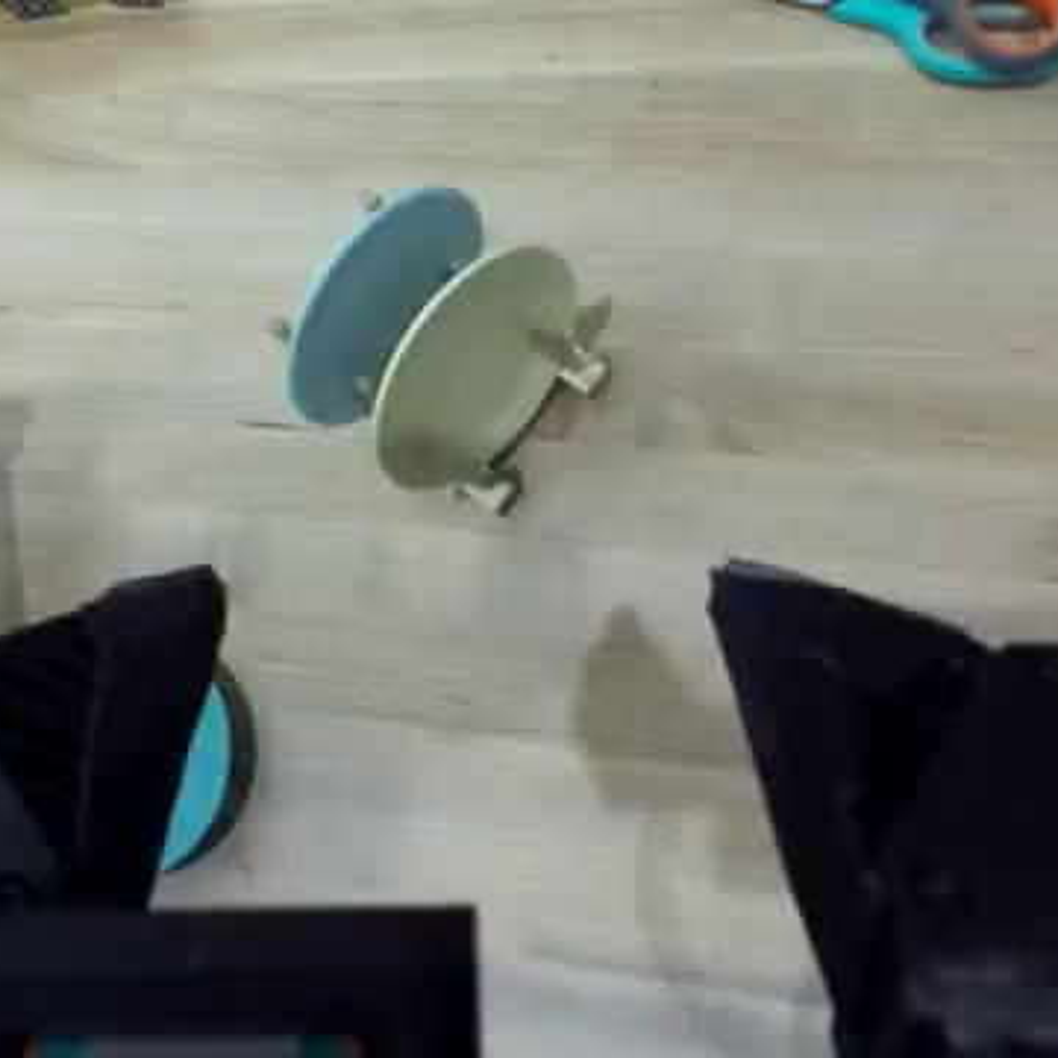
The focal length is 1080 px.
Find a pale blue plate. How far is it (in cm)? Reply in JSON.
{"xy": [383, 289], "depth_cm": 42.6}
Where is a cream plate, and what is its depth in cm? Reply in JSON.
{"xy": [474, 360], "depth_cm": 43.7}
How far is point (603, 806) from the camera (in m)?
0.47
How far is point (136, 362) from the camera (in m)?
0.56
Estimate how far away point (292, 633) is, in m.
0.52
